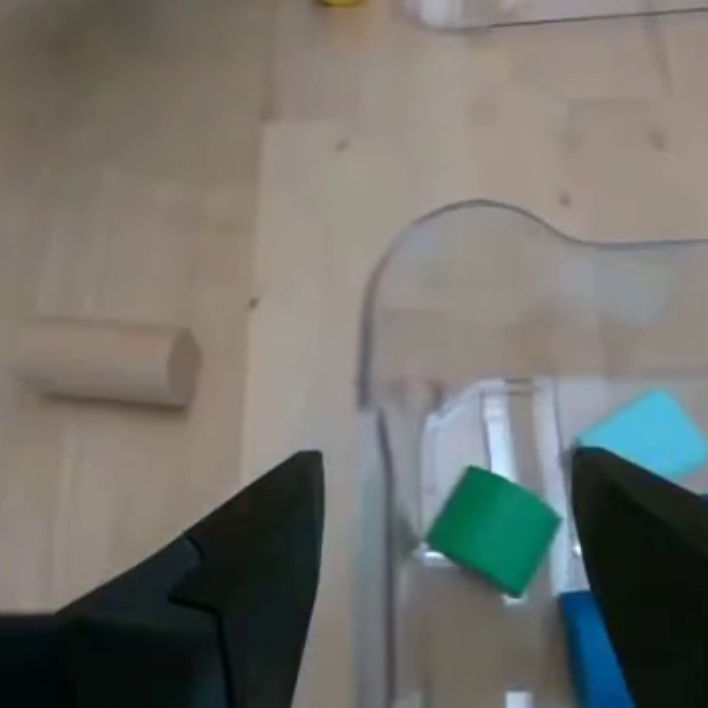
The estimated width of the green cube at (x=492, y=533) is 1.4 inches.
